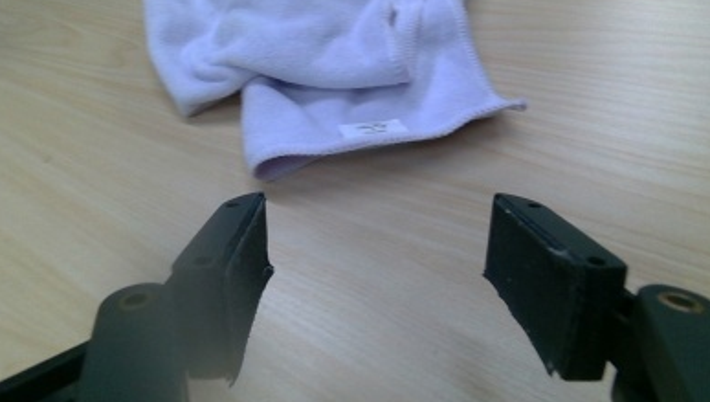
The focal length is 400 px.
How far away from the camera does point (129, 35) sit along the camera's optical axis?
320mm

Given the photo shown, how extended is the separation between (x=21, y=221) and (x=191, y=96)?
11.6cm

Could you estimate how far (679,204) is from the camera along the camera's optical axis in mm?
166

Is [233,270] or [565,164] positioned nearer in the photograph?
[233,270]

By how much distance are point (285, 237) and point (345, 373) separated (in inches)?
2.60

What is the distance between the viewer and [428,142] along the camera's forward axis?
20.8 centimetres

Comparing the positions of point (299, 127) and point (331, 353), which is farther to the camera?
point (299, 127)

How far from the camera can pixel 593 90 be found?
212 mm

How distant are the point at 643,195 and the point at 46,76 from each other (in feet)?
1.29

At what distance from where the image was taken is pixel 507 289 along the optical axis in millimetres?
91

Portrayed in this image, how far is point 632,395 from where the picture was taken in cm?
6.3

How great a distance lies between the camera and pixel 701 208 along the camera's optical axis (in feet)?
0.54

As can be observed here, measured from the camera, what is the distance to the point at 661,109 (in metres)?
0.20

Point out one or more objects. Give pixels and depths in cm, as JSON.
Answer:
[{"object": "towel", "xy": [321, 39], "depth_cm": 24.2}]

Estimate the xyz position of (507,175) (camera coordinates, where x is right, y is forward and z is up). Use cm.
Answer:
(7.0, 18.6, 1.2)

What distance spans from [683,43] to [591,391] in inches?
8.15

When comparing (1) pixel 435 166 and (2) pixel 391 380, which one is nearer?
(2) pixel 391 380

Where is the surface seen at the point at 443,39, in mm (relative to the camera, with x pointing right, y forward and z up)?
(54, 247, 100)
